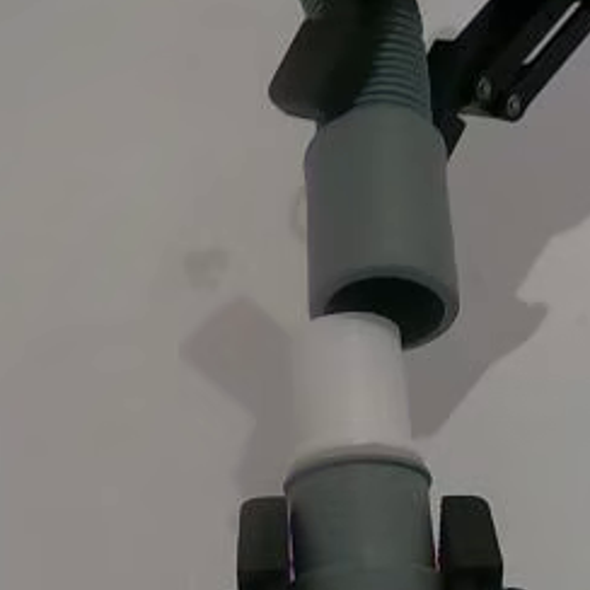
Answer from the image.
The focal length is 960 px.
Query: How wide is the white-tipped pipe @ (346, 359) where the fingers would close on it? Answer in a sentence.
Result: The span of the white-tipped pipe @ (346, 359) from edge to edge is 2.1cm.
Query: Work out how far the white-tipped pipe @ (346, 359) is from the camera's viewpoint. Answer in a sentence.
Result: In camera coordinates, the white-tipped pipe @ (346, 359) has a depth of 17.7cm.
